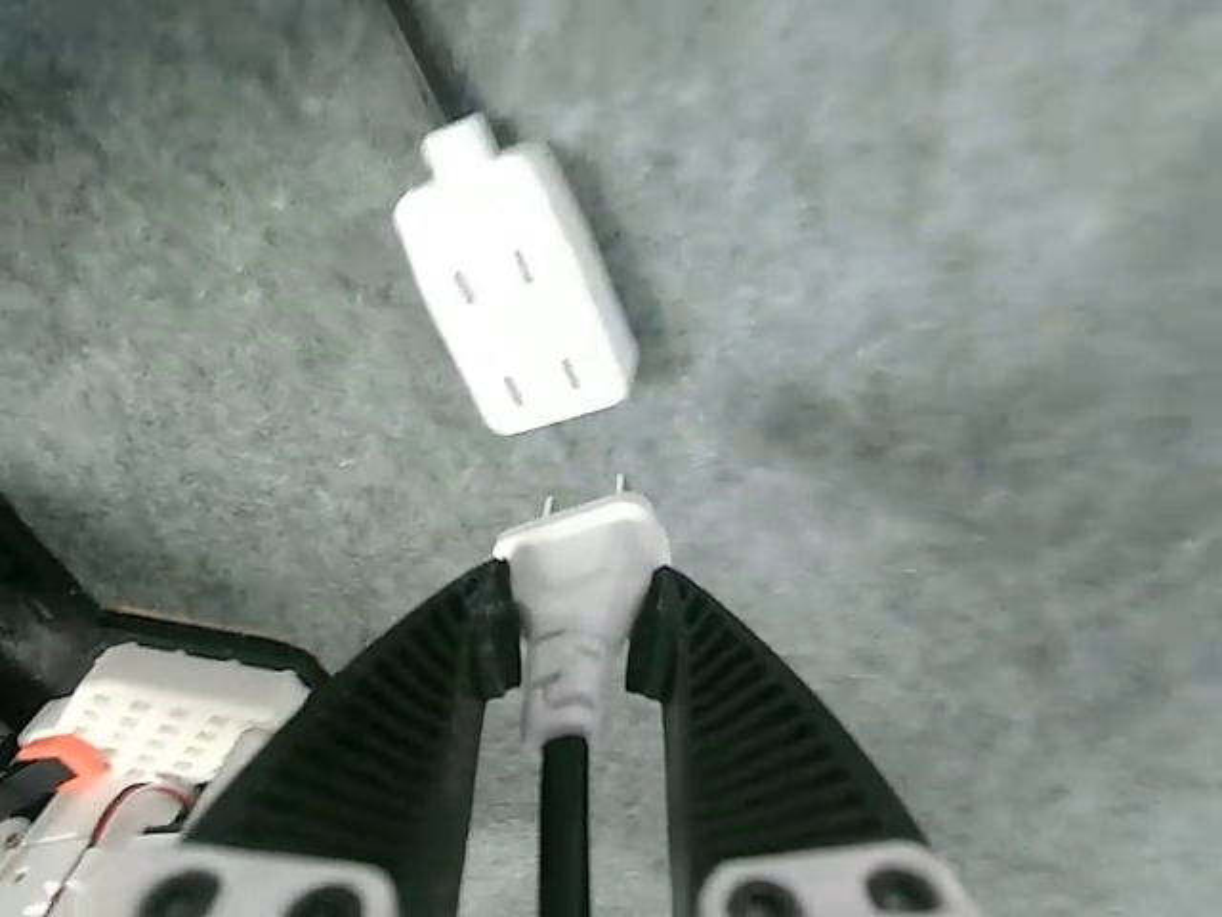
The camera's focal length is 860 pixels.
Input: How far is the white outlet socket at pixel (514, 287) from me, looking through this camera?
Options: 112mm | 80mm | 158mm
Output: 158mm
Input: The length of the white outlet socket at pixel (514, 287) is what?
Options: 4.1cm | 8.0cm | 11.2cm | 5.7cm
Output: 5.7cm
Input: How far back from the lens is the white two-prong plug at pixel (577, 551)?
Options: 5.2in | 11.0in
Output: 5.2in
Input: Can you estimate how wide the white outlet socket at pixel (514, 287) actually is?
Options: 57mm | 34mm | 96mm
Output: 34mm
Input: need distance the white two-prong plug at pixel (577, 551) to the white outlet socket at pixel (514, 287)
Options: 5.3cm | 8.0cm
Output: 5.3cm
